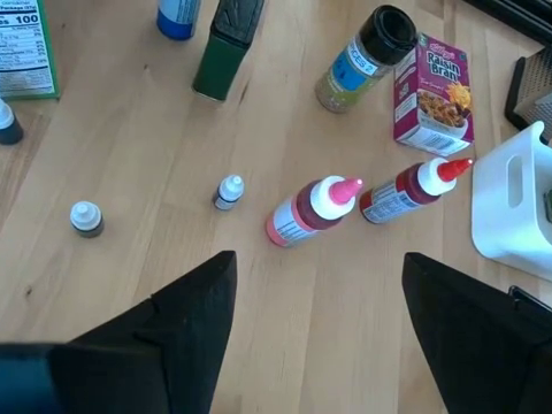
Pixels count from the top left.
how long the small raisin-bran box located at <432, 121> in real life Maybe 130 millimeters.
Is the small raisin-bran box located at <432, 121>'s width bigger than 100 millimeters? No
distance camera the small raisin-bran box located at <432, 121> Close to 382 millimeters.
